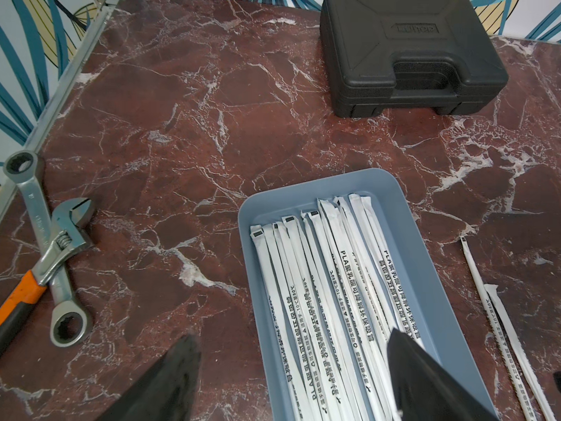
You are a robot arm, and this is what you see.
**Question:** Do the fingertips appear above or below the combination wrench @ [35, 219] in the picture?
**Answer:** In the picture, the fingertips are below the combination wrench @ [35, 219].

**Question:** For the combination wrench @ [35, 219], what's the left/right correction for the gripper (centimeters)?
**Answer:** Around 28.9 centimeters left.

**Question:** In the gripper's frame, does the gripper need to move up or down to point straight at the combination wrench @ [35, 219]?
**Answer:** Shift down.

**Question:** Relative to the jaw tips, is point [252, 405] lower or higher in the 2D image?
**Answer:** Point [252, 405] is lower in the 2D image.

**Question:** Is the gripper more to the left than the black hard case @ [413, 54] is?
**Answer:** Yes

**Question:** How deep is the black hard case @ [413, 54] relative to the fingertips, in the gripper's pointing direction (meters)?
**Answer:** 0.306 meters more.

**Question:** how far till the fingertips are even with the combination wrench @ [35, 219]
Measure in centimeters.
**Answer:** About 16.9 centimeters.

